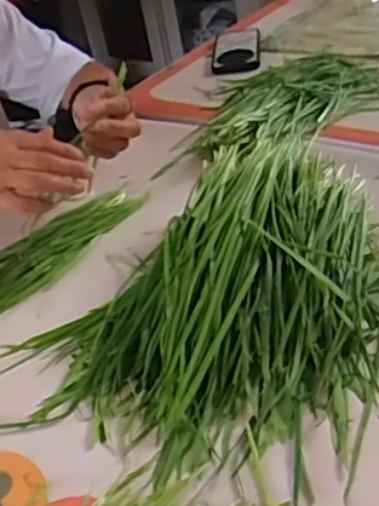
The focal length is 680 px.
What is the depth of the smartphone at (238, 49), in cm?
111.5
